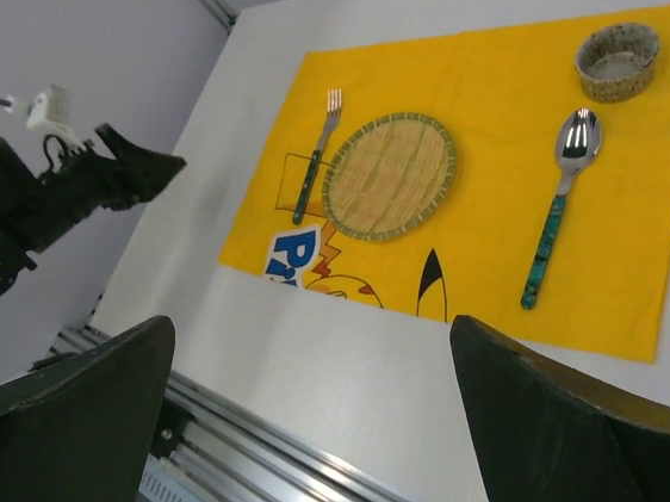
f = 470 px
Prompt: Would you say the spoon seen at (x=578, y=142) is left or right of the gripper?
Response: right

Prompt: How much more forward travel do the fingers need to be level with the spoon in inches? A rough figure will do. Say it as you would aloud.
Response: twelve inches

